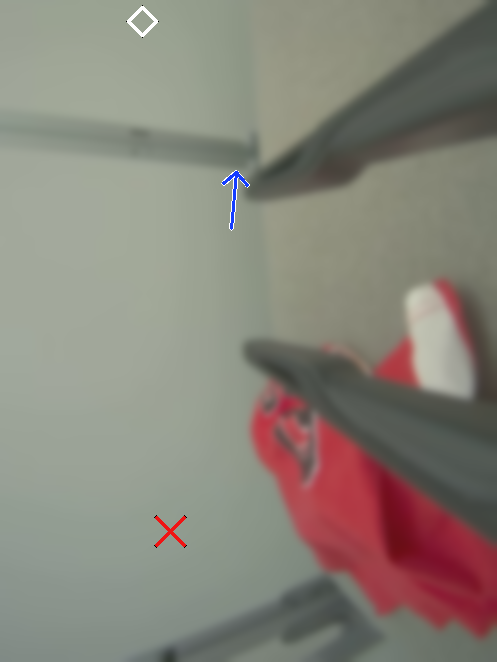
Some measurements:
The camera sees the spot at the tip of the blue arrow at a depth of 75.5 centimetres.
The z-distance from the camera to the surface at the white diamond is 65.5 centimetres.
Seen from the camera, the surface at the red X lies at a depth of 73.1 centimetres.
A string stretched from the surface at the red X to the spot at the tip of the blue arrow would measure 75.7 centimetres.
